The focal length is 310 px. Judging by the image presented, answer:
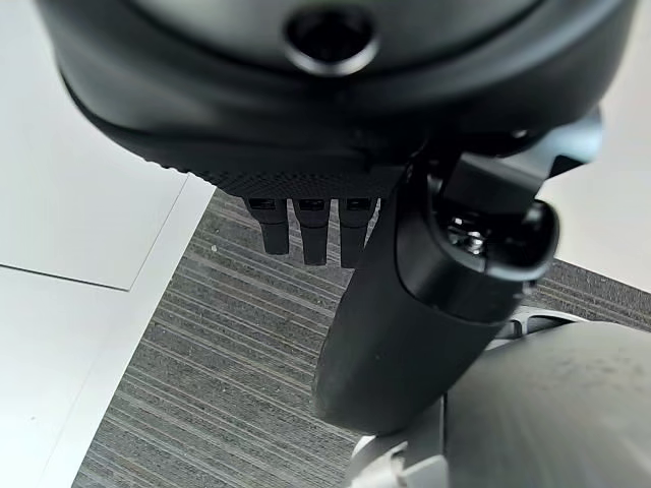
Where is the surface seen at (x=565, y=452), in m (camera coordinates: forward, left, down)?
(0.069, -0.051, 0.044)

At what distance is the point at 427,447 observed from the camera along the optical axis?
86 millimetres

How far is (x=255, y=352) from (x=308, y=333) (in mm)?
104

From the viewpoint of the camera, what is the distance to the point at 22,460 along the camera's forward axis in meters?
0.450

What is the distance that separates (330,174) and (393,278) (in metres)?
0.028

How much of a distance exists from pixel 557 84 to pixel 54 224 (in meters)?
0.519

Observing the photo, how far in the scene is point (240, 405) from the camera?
0.560 metres

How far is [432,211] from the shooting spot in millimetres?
62

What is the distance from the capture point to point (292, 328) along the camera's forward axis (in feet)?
1.902

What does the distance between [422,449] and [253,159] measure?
0.288ft

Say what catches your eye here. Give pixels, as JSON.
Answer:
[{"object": "white cabinet panel", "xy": [71, 203]}]

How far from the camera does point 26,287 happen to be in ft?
1.250

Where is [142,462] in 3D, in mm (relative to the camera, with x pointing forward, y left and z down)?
(552, 354, 369)

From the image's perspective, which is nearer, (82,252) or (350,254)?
(350,254)

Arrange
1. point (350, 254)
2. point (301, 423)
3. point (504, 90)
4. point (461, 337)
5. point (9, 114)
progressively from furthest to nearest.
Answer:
point (301, 423)
point (9, 114)
point (350, 254)
point (461, 337)
point (504, 90)

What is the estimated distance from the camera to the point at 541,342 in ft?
0.338

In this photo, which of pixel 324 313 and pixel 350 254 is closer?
pixel 350 254

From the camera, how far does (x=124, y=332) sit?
1.856ft
